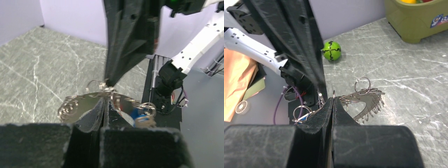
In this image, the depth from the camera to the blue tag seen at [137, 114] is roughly 0.170 metres.
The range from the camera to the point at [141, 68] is 0.688 metres.
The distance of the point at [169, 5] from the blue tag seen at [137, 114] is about 0.210 metres.
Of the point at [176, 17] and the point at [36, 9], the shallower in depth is the point at [176, 17].
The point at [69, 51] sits 0.696 metres from the camera.
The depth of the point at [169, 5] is 0.246 metres.
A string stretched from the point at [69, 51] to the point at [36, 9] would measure 0.342 metres.
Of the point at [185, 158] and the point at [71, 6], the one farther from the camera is the point at [71, 6].
